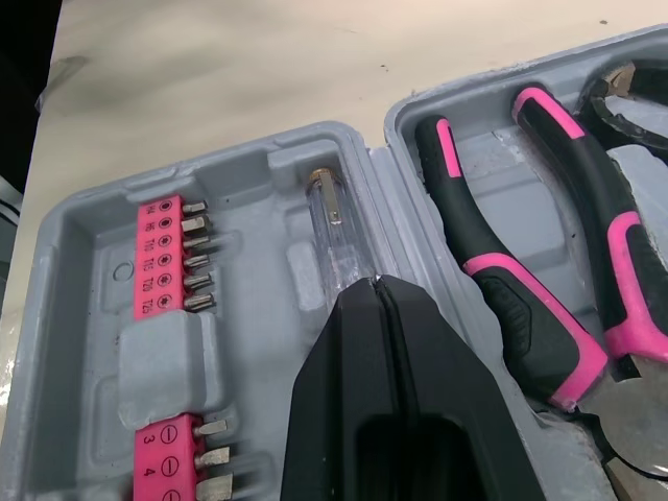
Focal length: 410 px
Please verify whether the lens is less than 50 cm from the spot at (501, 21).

yep

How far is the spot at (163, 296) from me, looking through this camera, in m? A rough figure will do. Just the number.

0.13

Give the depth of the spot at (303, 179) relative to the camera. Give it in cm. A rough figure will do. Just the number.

15

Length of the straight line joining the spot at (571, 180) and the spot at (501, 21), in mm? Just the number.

107

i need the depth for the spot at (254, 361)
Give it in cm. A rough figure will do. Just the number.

12

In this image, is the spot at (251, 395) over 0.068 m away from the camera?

yep

